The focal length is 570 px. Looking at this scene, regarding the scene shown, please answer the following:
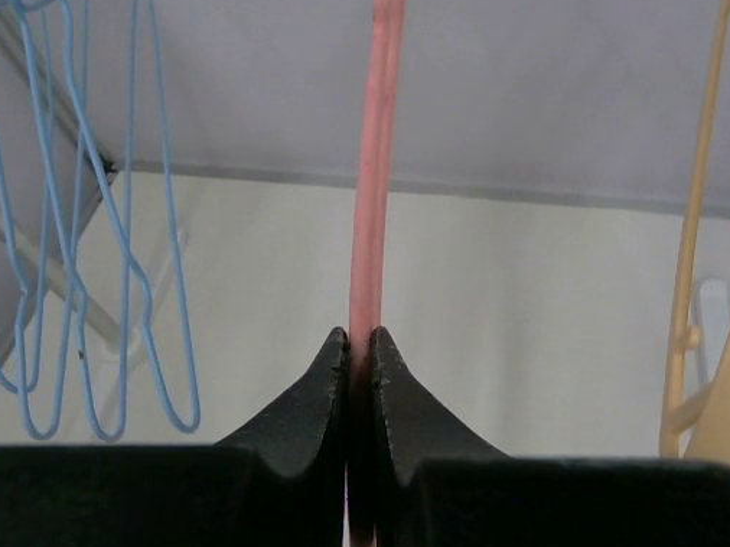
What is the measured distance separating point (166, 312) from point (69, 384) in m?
0.15

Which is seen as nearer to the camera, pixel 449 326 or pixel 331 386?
pixel 331 386

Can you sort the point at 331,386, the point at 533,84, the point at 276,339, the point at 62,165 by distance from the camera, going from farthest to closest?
the point at 62,165, the point at 276,339, the point at 533,84, the point at 331,386

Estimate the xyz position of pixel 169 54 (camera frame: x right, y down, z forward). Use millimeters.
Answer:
(-265, -297, 759)

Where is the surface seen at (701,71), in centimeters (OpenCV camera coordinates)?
(37.8, -22.7, 61.6)

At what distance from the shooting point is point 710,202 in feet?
2.51

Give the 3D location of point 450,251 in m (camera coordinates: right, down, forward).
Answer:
(0.119, -0.030, 0.781)

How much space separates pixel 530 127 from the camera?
73.5 cm

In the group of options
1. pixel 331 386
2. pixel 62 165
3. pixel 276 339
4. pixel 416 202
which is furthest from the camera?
pixel 62 165

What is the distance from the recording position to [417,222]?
81.7 centimetres

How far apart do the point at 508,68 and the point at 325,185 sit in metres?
0.34

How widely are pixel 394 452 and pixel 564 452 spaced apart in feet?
1.99

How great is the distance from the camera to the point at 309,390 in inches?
3.95

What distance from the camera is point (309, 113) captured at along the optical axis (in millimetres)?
797

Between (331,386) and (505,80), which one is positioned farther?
(505,80)

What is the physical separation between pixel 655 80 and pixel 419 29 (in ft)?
0.92

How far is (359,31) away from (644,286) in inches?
18.80

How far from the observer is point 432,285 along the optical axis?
0.76m

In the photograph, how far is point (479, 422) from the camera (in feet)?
2.11

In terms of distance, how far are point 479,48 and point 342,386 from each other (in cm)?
63.3

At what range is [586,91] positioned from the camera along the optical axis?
0.67 m

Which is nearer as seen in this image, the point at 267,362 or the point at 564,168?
the point at 267,362

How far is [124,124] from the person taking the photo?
0.90 meters
